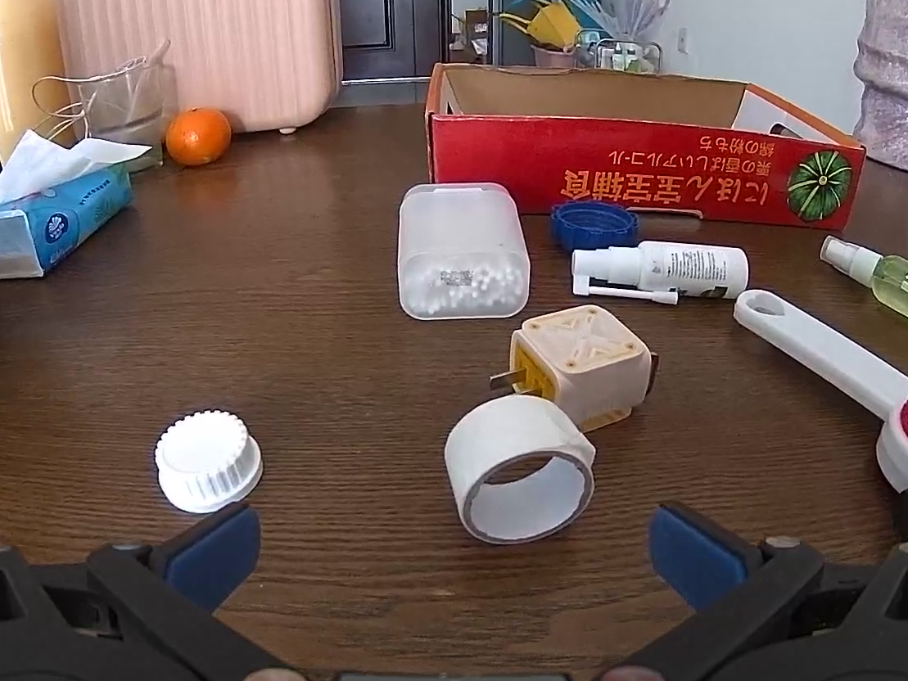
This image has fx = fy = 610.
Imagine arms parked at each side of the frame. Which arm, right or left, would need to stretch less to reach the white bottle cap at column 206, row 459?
left
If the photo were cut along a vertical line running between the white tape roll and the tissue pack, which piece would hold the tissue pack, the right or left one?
left
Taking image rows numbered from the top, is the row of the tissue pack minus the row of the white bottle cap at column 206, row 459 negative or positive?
negative
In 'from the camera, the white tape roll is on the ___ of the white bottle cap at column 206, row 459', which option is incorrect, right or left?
left
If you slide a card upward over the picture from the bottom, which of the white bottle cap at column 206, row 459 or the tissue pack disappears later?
the tissue pack
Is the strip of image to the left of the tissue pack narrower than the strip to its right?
yes
